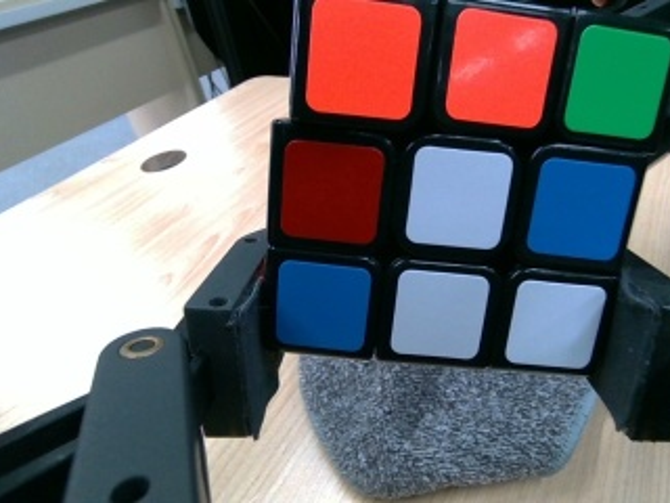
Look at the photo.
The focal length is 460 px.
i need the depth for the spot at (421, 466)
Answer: 6.9 inches
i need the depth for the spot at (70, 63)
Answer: 59.9 inches
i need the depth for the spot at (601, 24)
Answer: 2.6 inches
